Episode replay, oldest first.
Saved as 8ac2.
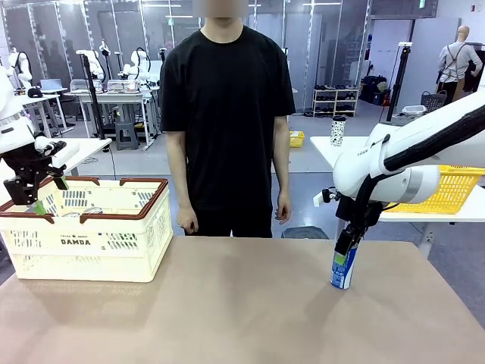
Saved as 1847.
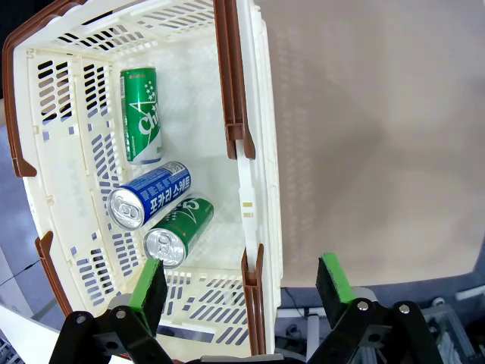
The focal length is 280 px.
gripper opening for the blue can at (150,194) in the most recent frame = 4.9cm
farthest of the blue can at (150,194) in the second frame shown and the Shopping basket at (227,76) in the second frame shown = The blue can
